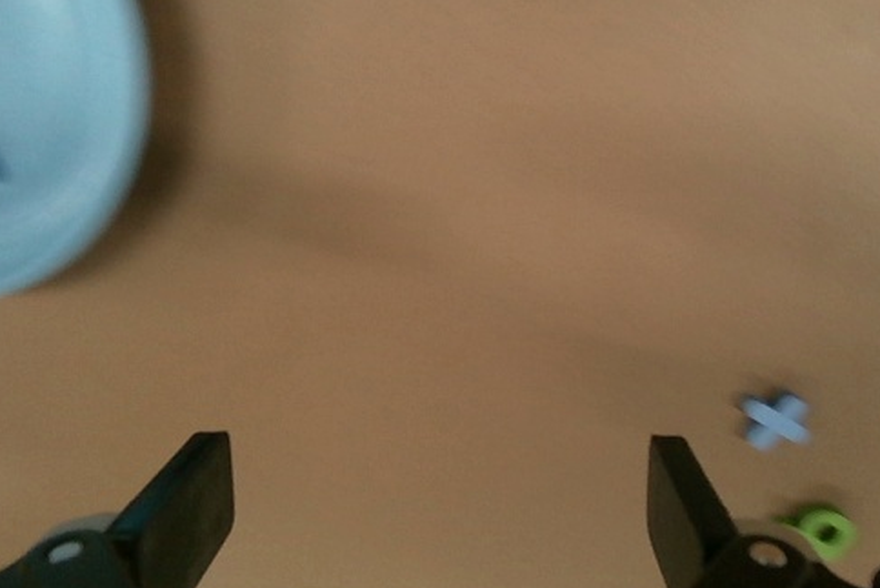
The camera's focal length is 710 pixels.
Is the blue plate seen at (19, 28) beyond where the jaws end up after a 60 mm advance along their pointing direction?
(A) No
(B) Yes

B

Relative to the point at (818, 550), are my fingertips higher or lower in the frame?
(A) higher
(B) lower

A

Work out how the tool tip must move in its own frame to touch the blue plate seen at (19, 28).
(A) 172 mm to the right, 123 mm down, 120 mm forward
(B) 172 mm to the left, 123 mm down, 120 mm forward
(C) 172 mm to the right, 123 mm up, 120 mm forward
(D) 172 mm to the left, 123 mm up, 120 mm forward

D

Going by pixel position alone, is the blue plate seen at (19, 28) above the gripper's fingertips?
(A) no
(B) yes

B

